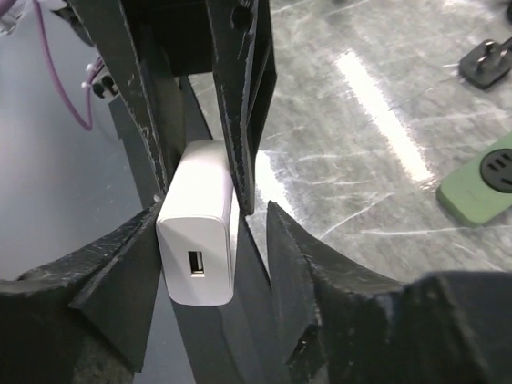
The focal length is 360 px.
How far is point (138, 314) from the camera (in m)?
0.105
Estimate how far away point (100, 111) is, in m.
0.535
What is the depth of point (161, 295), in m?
0.417
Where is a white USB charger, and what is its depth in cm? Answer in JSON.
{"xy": [197, 223], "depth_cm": 12.4}
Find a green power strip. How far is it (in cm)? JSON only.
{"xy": [470, 200], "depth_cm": 29.0}
